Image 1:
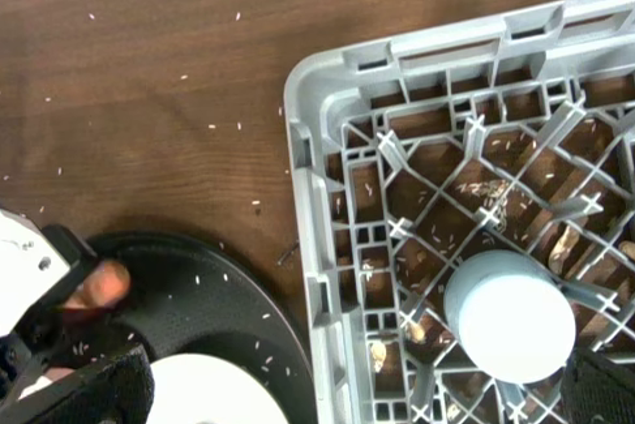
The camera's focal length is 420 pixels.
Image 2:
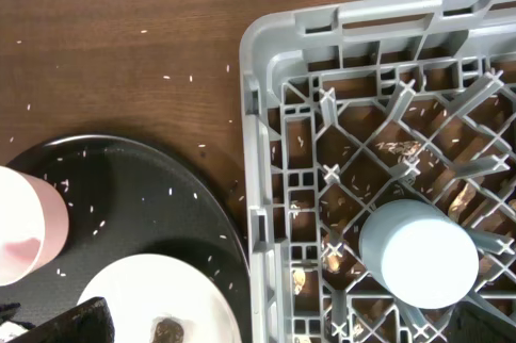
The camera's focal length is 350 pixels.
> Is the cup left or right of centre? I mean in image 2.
left
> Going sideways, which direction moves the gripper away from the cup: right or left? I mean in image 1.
left
